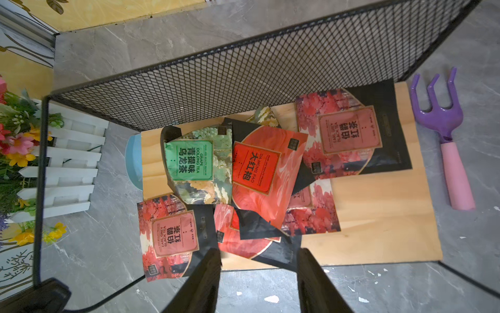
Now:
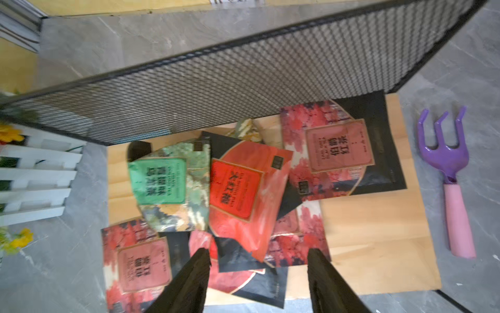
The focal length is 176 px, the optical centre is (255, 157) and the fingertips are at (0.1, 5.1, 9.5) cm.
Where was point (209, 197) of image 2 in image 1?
[232, 175]
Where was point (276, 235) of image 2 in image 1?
[291, 208]
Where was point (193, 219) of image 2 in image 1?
[218, 194]
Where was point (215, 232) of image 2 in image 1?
[237, 205]
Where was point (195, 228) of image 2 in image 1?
[220, 202]
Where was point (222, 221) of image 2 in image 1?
[244, 195]
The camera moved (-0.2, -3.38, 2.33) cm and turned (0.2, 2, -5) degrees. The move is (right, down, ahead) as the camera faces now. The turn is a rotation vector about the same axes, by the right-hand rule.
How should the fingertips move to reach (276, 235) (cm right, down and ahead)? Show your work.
In image 1: (291, 208)
Lens distortion: small, but non-square pixels can throw off triangulation
Depth by eye ≈ 14.8 cm
Right of the camera ≈ 1.8 cm
Down from the camera ≈ 6.1 cm
From the fingertips = (right, down, depth) - fingertips = (1.8, 6.1, 14.8) - (0.1, 5.1, 9.5) = (1.7, 1.0, 5.3) cm
Would the fingertips close on that exact spot? no
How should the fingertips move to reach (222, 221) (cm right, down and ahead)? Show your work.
In image 1: (244, 195)
Lens distortion: small, but non-square pixels can throw off triangulation
Depth by eye ≈ 14.7 cm
Right of the camera ≈ -2.8 cm
Down from the camera ≈ 5.0 cm
From the fingertips = (right, down, depth) - fingertips = (-2.8, 5.0, 14.7) - (0.1, 5.1, 9.5) = (-2.9, -0.1, 5.2) cm
Would the fingertips close on that exact spot? no
